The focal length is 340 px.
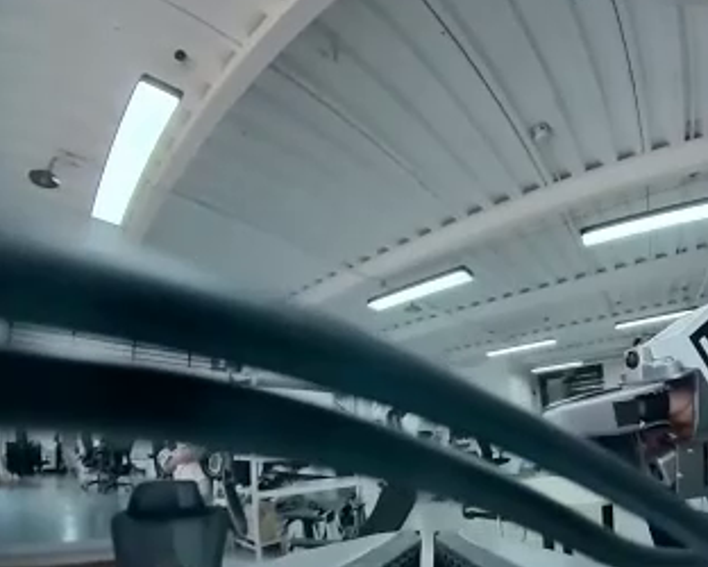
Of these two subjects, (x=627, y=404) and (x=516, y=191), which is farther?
(x=516, y=191)

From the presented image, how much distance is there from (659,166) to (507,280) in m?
2.15

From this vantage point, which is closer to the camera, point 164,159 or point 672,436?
point 672,436

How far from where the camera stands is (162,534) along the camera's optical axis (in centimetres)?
115.1

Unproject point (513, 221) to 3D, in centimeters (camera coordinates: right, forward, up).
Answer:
(118.1, 244.7, 51.2)

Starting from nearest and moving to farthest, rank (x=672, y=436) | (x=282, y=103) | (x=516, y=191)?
(x=672, y=436)
(x=282, y=103)
(x=516, y=191)

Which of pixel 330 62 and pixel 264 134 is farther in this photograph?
pixel 264 134

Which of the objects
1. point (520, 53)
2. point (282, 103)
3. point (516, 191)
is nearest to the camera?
point (520, 53)

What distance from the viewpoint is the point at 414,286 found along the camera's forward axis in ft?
10.61

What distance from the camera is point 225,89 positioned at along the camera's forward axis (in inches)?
60.34

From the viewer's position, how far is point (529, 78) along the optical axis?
156.1cm

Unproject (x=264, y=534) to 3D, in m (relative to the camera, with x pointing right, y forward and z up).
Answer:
(-0.992, 2.814, -2.402)

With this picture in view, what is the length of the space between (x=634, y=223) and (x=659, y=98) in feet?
2.83

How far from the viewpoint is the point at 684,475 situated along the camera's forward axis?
16.2cm

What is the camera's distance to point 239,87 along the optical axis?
1527mm

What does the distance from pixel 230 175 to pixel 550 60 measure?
198.8cm

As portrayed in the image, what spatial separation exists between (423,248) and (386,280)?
721 mm

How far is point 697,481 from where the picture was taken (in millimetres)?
154

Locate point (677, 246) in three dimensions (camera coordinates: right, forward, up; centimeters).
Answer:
(325.8, 266.4, 58.3)

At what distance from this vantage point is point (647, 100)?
146.2 cm

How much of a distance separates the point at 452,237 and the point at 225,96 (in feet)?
6.29

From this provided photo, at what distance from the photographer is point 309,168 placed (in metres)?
2.31

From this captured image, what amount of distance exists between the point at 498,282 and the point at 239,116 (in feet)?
10.12
